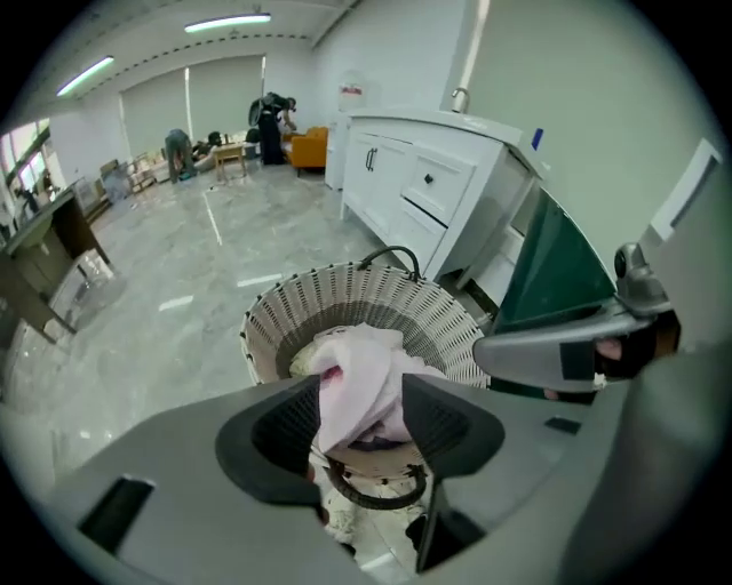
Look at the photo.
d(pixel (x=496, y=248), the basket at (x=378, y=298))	78.3 centimeters
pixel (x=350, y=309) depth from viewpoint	45.4 centimeters
